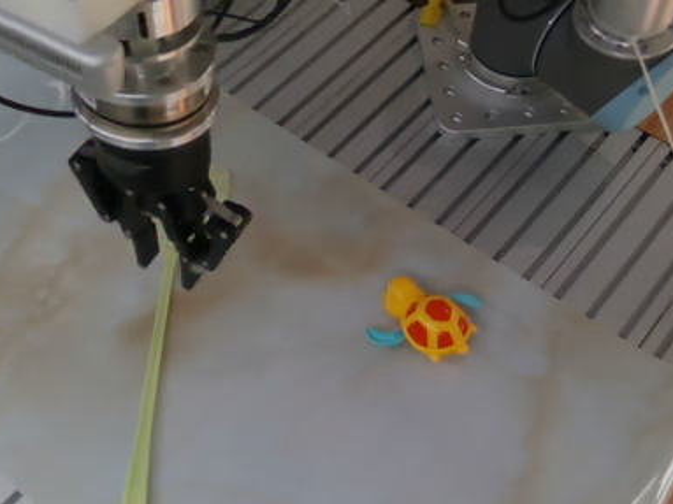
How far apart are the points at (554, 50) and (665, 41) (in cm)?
12.1
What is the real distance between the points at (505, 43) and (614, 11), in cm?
17.2
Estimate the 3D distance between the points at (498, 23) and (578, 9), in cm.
11.2
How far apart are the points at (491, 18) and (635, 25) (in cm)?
19.4
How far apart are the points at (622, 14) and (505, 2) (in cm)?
16.0
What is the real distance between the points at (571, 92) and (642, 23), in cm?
12.4
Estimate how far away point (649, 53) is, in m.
0.824
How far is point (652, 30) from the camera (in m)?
0.805
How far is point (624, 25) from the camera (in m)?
0.805
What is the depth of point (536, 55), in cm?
92.0
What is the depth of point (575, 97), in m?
0.911
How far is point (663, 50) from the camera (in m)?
0.826
